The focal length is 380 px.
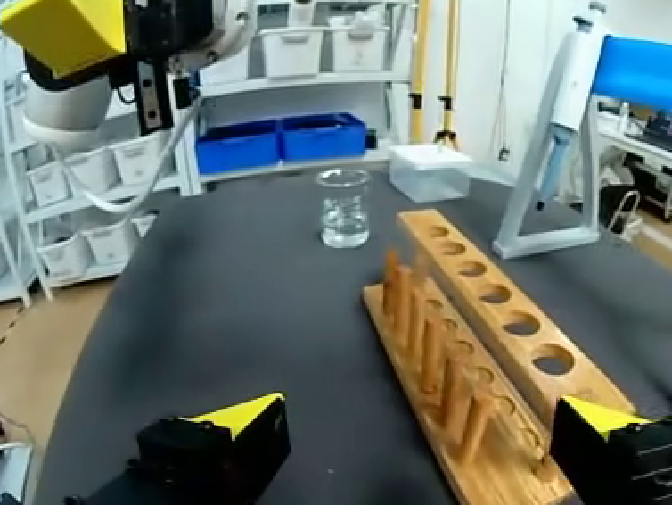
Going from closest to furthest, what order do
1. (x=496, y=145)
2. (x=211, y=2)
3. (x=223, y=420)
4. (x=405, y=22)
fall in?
(x=223, y=420) → (x=211, y=2) → (x=405, y=22) → (x=496, y=145)

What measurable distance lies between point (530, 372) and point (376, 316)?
0.174m

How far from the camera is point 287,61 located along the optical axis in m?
1.578

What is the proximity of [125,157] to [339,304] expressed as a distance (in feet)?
5.858

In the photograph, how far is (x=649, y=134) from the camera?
1.518 m

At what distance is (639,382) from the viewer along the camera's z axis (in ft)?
0.683

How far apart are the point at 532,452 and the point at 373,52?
6.042 ft

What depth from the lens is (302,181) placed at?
0.729 metres

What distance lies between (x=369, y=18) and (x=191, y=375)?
1.621m

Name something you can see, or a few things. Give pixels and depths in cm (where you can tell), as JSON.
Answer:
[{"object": "rack", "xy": [491, 370], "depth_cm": 24.3}, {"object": "beaker", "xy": [346, 206]}]

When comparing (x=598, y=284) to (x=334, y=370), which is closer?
(x=334, y=370)

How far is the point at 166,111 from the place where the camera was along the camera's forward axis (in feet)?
0.511

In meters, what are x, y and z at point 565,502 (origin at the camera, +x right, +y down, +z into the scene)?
(0.121, 0.144, 0.148)

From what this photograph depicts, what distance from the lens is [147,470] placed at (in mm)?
59

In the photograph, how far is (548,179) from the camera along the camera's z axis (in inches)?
12.52

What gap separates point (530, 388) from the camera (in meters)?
0.142

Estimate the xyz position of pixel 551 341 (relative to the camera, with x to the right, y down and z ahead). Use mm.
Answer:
(104, 44, 158)

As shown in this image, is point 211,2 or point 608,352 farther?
point 608,352
